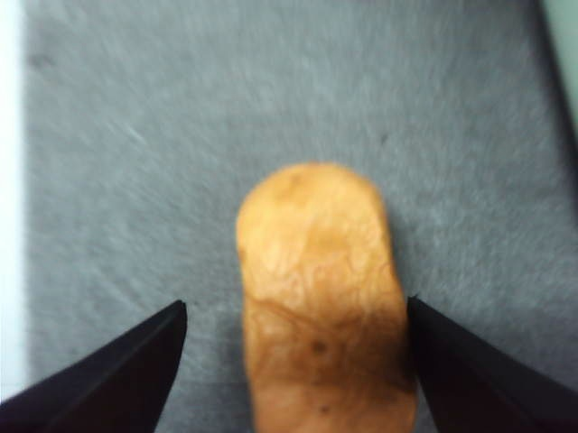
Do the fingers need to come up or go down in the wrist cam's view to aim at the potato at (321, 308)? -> up
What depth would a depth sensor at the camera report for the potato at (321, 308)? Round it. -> 10 cm
